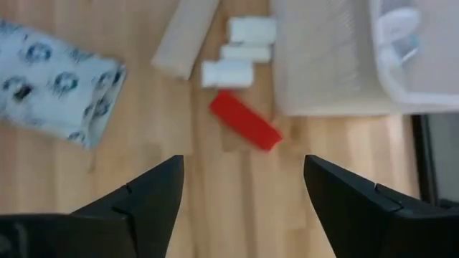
The true width of the red tube at (244, 122) is 1.4 inches.
A ruler laid along the red tube at (244, 122) would read about 4.2 inches.
Straight-line distance, the packet at (58, 82) to the red tube at (244, 122): 9.1 inches.
The packet at (58, 82) has a depth from the camera of 10.4 inches.
